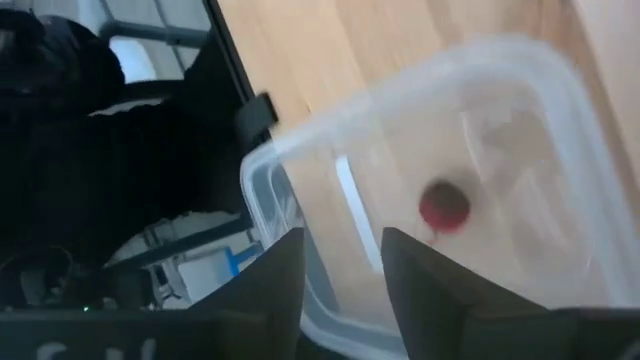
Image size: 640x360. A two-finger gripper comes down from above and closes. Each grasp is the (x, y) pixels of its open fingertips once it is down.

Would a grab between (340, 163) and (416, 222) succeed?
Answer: No

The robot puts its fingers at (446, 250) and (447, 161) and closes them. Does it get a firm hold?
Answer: Yes

